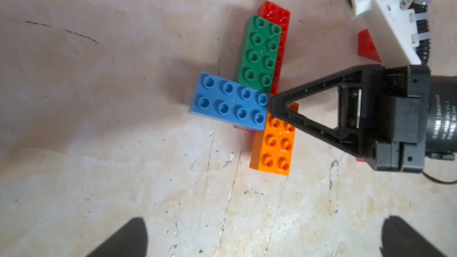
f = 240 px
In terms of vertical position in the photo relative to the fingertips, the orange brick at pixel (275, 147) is further up.
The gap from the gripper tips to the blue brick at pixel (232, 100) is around 4.6 in.
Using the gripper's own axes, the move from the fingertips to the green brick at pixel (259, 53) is 0.1 in left, 0.8 in up and 5.9 in forward.
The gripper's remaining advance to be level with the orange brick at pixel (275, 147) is 4.2 in.
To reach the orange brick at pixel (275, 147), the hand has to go right.
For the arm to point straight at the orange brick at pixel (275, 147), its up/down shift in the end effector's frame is 1.9 in down.
